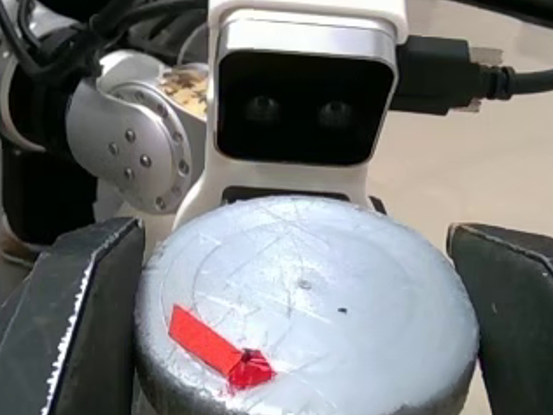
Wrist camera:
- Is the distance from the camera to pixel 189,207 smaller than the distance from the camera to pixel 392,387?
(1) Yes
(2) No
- (2)
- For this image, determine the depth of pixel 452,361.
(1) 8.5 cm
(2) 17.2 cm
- (1)
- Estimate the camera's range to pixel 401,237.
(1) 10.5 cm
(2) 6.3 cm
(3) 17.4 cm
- (1)
